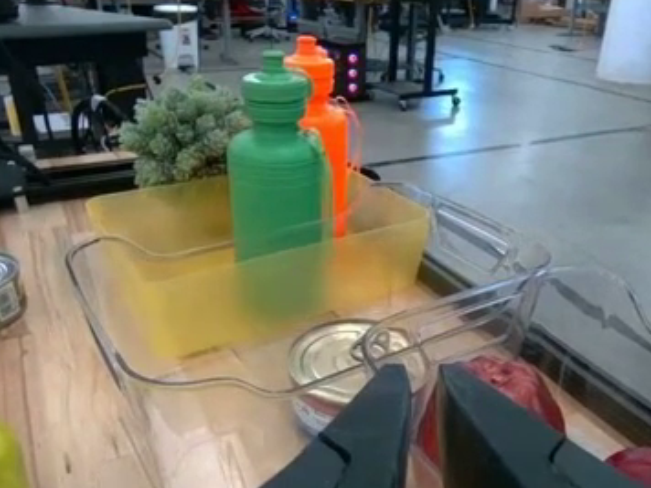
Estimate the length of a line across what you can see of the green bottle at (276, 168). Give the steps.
True size ≈ 14.1 cm
Opposite edges: (266, 52), (284, 248)
Size in the image = √((284 − 266)² + (248 − 52)²) = 197 px
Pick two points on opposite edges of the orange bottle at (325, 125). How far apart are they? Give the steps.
True size ≈ 15.5 cm
Opposite edges: (302, 36), (347, 210)
Size in the image = √((347 − 302)² + (210 − 36)²) = 180 px
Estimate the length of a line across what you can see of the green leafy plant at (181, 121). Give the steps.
True size ≈ 9.0 cm
Opposite edges: (171, 88), (199, 177)
Size in the image = √((199 − 171)² + (177 − 88)²) = 93 px
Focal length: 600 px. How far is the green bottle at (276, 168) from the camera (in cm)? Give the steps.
Depth = focal length × true size / size in the image = 600 × 14.1 / 197 = 42.9 cm
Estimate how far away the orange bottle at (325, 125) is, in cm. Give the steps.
Depth = focal length × true size / size in the image = 600 × 15.5 / 180 = 51.7 cm
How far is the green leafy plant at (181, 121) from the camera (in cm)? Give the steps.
Depth = focal length × true size / size in the image = 600 × 9.0 / 93 = 58.1 cm
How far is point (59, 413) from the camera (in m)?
0.38
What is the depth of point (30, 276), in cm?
53.1
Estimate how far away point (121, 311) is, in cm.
48.4
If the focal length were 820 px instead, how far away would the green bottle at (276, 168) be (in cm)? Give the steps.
Depth = focal length × true size / size in the image = 820 × 14.1 / 197 = 58.7 cm
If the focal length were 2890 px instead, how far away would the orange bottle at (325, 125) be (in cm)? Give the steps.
Depth = focal length × true size / size in the image = 2890 × 15.5 / 180 = 248.9 cm
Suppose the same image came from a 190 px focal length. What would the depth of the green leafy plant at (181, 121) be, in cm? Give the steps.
Depth = focal length × true size / size in the image = 190 × 9.0 / 93 = 18.4 cm
